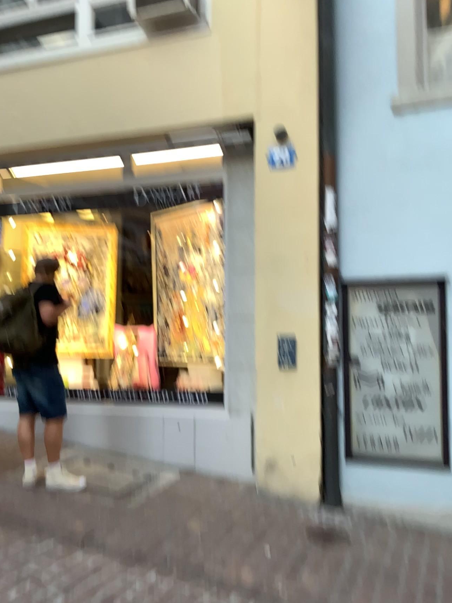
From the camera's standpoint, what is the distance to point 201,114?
183 inches

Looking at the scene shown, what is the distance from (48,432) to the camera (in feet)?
13.7

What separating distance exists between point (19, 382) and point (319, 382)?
2206 mm

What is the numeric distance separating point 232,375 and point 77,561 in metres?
1.95

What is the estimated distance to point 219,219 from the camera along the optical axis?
15.7ft

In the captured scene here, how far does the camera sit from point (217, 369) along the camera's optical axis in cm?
481

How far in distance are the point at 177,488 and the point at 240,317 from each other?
4.77 feet

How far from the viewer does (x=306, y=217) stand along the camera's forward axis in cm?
428

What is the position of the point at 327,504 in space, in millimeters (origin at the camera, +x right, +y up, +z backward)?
(744, -1483, -4132)

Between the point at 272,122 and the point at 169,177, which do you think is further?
the point at 169,177

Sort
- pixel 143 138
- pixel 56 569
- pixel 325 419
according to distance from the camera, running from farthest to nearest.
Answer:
pixel 143 138
pixel 325 419
pixel 56 569

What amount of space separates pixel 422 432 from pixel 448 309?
2.92ft

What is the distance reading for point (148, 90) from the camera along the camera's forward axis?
15.6 ft

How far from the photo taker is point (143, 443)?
16.0 ft

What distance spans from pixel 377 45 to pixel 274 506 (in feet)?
11.8

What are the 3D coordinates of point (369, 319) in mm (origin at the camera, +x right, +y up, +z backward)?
(1065, -135, -4161)

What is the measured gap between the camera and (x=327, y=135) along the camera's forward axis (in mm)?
4288

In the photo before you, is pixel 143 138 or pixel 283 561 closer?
pixel 283 561

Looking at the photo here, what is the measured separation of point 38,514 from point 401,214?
129 inches

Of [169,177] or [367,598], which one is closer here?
[367,598]

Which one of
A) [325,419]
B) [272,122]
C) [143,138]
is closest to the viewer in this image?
[325,419]

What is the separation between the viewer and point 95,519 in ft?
12.3

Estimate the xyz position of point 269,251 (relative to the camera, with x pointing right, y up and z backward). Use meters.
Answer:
(0.34, 0.39, -4.36)
